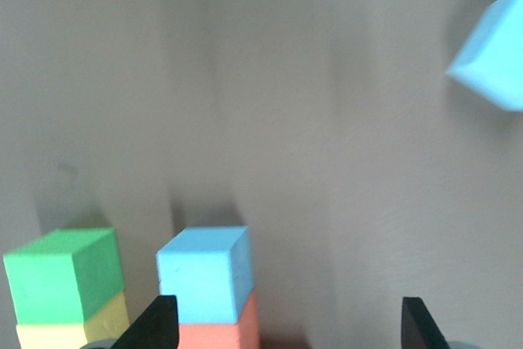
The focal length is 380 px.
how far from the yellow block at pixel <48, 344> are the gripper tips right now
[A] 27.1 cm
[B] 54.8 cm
[A] 27.1 cm
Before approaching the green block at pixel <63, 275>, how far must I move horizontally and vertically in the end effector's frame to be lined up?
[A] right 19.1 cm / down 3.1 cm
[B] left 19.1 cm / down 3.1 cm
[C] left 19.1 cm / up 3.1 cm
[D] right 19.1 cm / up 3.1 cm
[B] left 19.1 cm / down 3.1 cm
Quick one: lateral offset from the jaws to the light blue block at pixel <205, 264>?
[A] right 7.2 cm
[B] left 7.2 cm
[B] left 7.2 cm
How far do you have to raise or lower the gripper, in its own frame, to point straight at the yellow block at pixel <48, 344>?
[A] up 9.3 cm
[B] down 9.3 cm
[B] down 9.3 cm
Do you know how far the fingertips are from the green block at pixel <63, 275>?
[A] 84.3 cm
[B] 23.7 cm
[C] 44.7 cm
[B] 23.7 cm
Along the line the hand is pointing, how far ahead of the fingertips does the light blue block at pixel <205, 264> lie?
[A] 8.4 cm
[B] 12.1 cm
[B] 12.1 cm
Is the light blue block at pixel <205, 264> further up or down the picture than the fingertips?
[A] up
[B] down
[A] up
